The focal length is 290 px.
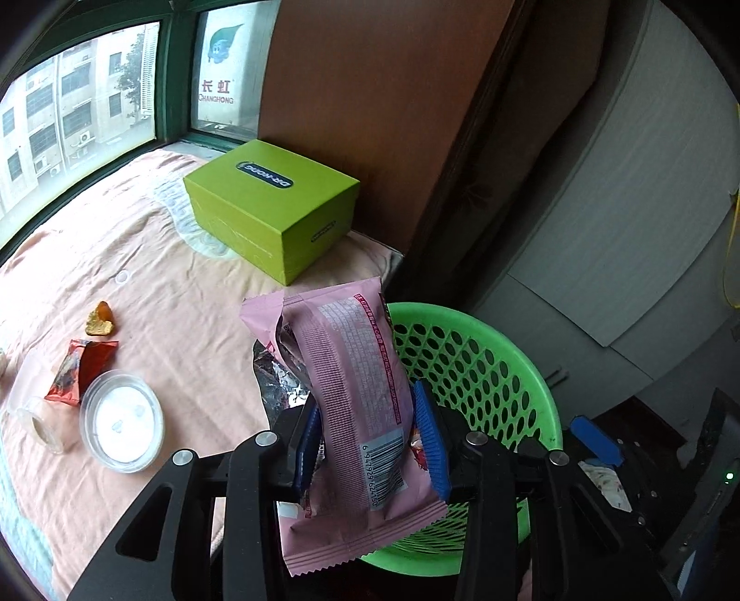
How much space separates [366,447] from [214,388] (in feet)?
0.670

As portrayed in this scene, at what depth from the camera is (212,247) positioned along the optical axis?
0.345 m

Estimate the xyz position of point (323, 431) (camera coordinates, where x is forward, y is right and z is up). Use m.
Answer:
(0.094, -0.016, -0.041)

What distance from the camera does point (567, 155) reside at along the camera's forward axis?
0.400 meters

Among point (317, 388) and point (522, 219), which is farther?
point (522, 219)

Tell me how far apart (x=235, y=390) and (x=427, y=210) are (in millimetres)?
318

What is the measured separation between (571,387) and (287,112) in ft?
3.278

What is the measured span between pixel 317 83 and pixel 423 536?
560mm

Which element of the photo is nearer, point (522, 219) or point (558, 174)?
point (558, 174)

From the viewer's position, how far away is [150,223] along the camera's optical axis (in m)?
0.344

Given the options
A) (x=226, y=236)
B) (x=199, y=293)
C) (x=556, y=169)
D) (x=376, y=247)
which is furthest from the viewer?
(x=556, y=169)

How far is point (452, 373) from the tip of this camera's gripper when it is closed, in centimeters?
25.7

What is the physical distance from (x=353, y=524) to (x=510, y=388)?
0.892ft

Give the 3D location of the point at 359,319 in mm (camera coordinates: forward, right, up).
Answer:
(114, -4, -2)

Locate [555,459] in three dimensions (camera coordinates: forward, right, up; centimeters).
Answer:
(6.2, 5.4, -4.2)

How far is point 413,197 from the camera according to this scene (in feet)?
1.148

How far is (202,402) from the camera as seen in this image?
22.6cm

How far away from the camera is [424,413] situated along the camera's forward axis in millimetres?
97

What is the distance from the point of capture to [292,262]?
31.2 cm

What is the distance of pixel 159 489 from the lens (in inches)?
1.91

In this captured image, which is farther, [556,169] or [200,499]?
[556,169]

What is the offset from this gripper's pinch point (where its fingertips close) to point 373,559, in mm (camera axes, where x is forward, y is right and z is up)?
(13, 3, -135)

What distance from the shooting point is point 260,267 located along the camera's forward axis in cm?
33.5

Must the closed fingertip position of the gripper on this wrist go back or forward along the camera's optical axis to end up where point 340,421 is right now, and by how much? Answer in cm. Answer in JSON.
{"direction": "back", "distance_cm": 3.5}

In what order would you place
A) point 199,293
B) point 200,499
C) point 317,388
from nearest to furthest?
point 200,499, point 317,388, point 199,293

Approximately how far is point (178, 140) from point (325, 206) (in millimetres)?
663

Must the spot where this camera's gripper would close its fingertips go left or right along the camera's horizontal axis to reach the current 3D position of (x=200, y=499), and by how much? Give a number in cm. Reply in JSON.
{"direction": "left", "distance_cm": 4.6}
